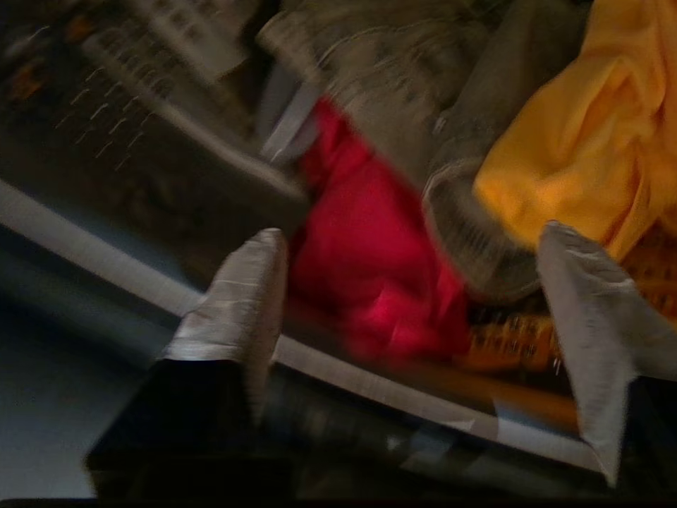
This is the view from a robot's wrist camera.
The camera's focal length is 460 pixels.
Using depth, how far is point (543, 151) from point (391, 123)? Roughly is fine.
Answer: approximately 8 centimetres
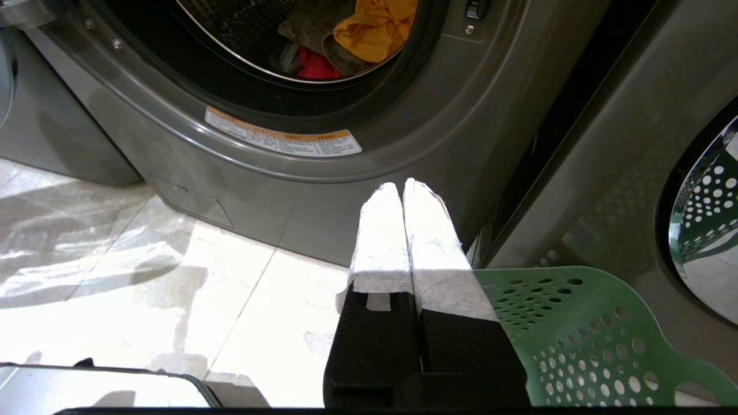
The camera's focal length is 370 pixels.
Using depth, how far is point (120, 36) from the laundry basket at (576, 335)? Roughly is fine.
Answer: approximately 73 centimetres
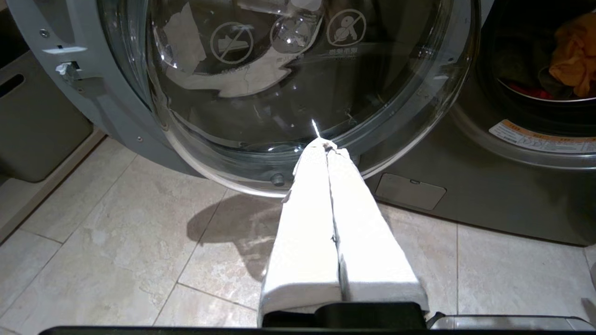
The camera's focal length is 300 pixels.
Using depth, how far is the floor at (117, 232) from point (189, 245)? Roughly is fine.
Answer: approximately 21 centimetres
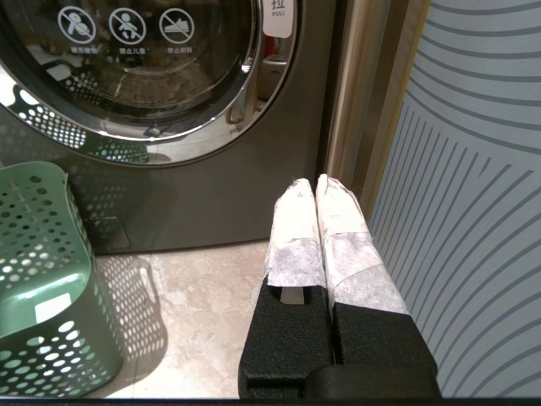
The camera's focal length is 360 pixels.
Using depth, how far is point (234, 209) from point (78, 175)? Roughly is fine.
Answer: approximately 32 centimetres
